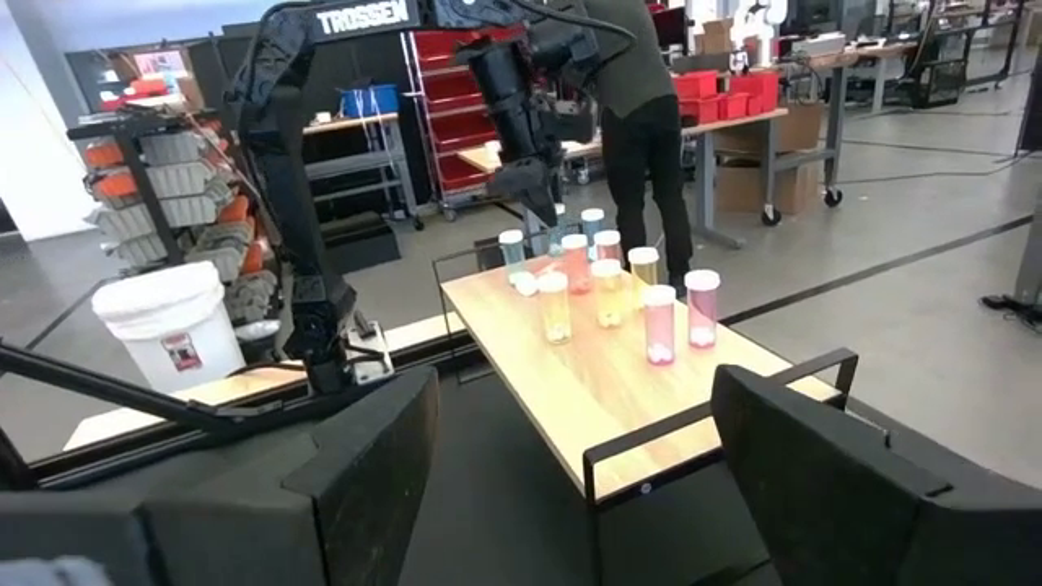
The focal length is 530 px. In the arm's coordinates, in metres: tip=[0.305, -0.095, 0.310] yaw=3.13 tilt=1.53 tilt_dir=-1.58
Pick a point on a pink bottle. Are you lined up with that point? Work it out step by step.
Pink bottle: at (700, 279)
Where the gripper would land, going straight down: below the image
Gap right in the image ≈ 0.116 m
Gap up in the image ≈ 0.300 m
Image right, in the arm's axes = (cos(yaw), sin(yaw)) = (cos(3.13), sin(3.13)) = (-1.000, 0.012)
Image up, in the arm's axes = (-sin(yaw), cos(yaw)) = (-0.012, -1.000)
Move = gap right × image right + gap up × image up = 0.116 × (-1.000, 0.012) + 0.300 × (-0.012, -1.000) = (-0.120, -0.299) m
Goal = tip + move = (0.305, -0.095) + (-0.120, -0.299) = (0.185, -0.394) m
Distance to move = √((-0.120)² + (-0.299)²) = 0.322 m
Lined up (within 0.02 m)? 0.322 ≥ 0.02, so no
